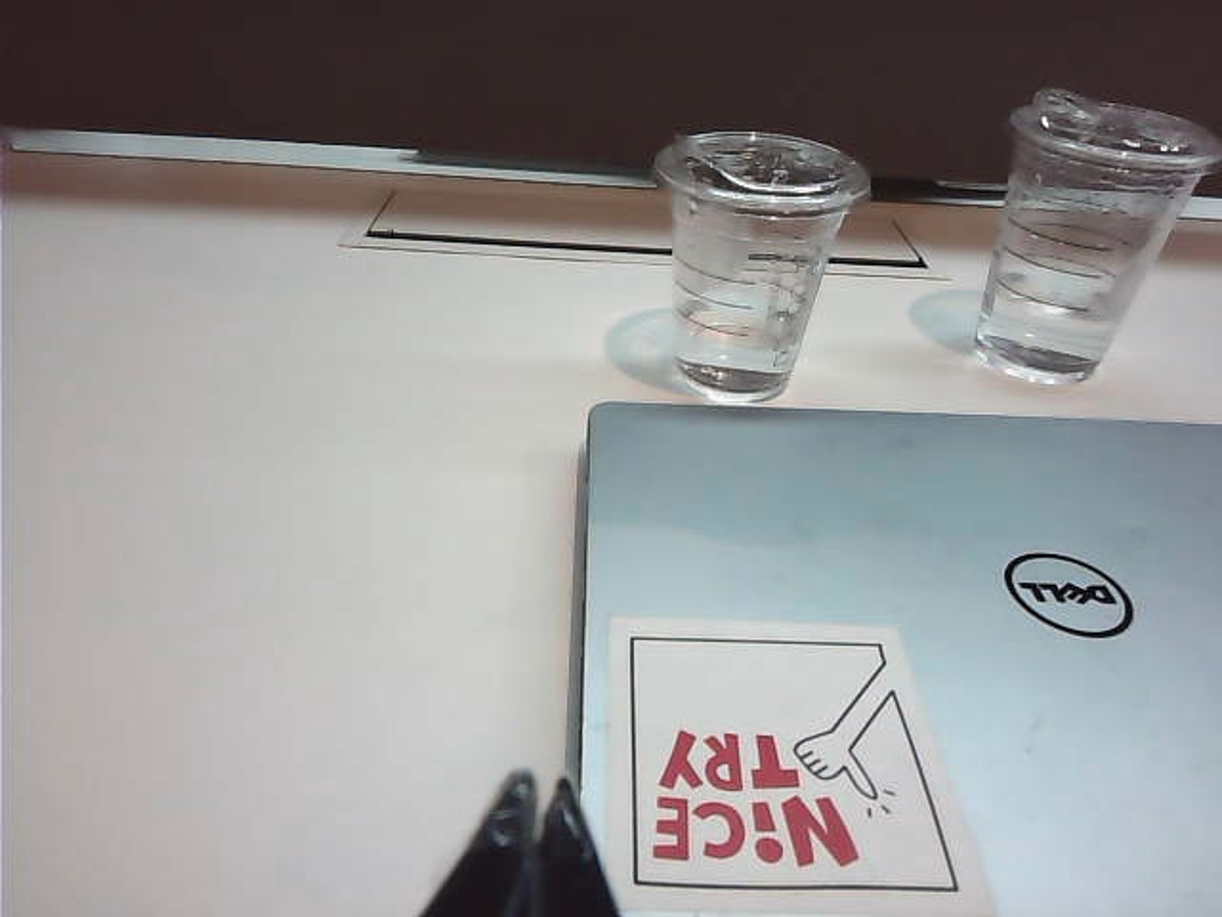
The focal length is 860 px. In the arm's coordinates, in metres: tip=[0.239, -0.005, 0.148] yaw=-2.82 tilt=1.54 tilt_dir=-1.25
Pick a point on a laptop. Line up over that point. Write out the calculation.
Laptop: pixel (802, 518)
Where the gripper would land: below the image
Gap right in the image ≈ 0.075 m
Gap up in the image ≈ 0.201 m
Image right, in the arm's axes = (cos(yaw), sin(yaw)) = (cos(-2.82), sin(-2.82)) = (-0.949, -0.316)
Image up, in the arm's axes = (-sin(yaw), cos(yaw)) = (0.316, -0.949)
Move = gap right × image right + gap up × image up = 0.075 × (-0.949, -0.316) + 0.201 × (0.316, -0.949) = (-0.008, -0.214) m
New position = tip + move = (0.239, -0.005) + (-0.008, -0.214) = (0.231, -0.219) m
Distance to move = √((-0.008)² + (-0.214)²) = 0.214 m
Lined up before the move (within 0.02 m)? 0.214 ≥ 0.02, so no
